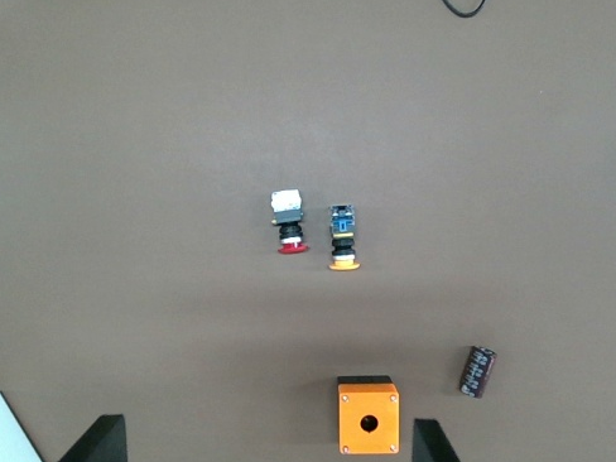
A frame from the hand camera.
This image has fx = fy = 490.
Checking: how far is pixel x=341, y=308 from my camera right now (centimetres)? 64.1
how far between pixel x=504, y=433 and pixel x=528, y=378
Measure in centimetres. 8.3
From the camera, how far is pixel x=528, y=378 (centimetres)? 64.2
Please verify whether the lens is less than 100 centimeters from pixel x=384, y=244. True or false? true
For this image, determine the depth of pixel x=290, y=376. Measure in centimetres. 64.6
